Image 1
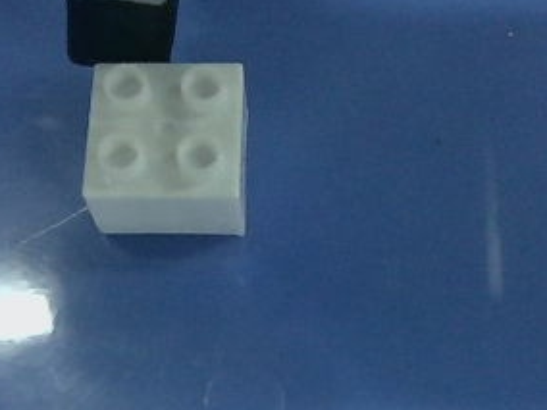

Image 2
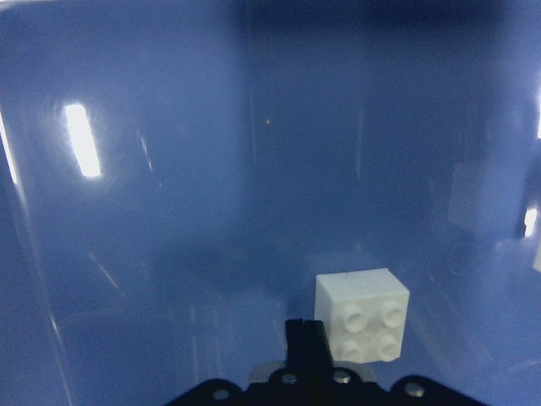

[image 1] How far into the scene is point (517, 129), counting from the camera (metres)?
0.209 metres
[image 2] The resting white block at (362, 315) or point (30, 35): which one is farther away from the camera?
the resting white block at (362, 315)
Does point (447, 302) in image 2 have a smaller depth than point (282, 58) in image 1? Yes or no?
yes
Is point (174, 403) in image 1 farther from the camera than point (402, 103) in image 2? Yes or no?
yes
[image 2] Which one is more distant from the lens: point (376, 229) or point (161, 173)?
point (376, 229)
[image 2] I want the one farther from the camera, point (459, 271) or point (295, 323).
point (459, 271)
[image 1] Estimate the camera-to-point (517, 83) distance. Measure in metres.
0.214 metres
